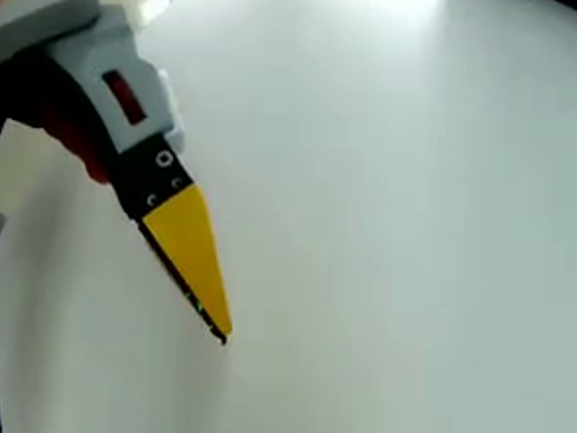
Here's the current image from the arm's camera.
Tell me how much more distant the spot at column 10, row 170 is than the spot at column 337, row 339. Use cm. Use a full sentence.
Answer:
The depth offset of the spot at column 10, row 170 relative to the spot at column 337, row 339 is 6.7 centimetres.
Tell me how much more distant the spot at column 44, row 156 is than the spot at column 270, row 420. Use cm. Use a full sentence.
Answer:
The depth offset of the spot at column 44, row 156 relative to the spot at column 270, row 420 is 8.6 centimetres.
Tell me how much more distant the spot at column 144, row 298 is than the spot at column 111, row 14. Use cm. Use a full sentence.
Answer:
The depth offset of the spot at column 144, row 298 relative to the spot at column 111, row 14 is 4.7 centimetres.
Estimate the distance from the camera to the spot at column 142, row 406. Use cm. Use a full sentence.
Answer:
The estimated depth of the spot at column 142, row 406 from the camera is 15.1 centimetres.
